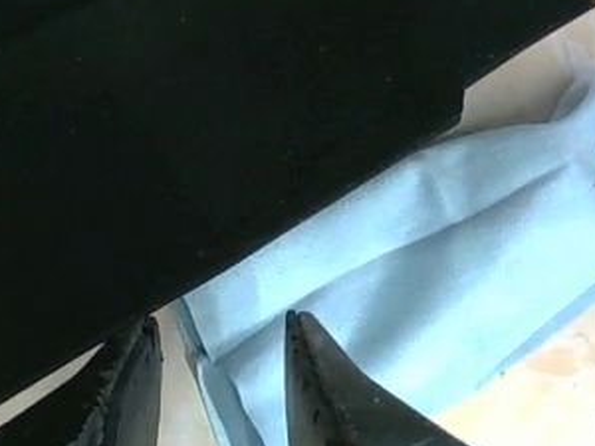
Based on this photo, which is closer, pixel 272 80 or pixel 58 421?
pixel 58 421

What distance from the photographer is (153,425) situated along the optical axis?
0.130 meters

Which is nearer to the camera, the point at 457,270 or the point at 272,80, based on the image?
the point at 272,80

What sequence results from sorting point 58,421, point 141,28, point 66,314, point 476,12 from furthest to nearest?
point 476,12, point 141,28, point 66,314, point 58,421

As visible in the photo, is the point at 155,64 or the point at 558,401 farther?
the point at 558,401

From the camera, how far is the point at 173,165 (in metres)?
0.149

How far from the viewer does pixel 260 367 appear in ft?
0.566

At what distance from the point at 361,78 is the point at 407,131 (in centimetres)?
1.7

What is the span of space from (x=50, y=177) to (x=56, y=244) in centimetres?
1.4

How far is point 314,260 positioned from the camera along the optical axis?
0.182 m

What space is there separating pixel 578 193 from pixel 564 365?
5.4cm

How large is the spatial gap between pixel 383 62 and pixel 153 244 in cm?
6.4

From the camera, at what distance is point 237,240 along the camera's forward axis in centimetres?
13.9

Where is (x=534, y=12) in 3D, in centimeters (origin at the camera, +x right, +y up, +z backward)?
(5.1, 4.6, -17.4)

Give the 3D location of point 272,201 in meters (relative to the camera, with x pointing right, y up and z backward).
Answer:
(-0.005, 0.004, -0.145)

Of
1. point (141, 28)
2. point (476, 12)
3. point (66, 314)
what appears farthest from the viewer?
point (476, 12)

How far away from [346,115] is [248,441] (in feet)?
0.250

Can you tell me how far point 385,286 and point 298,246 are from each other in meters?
0.026

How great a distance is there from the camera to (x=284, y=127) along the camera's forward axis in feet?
0.508

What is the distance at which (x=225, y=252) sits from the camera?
13.8 cm

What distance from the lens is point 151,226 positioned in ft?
0.462

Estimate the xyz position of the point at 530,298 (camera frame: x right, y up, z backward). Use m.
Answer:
(0.059, -0.019, -0.204)

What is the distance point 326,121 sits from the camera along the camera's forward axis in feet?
0.511
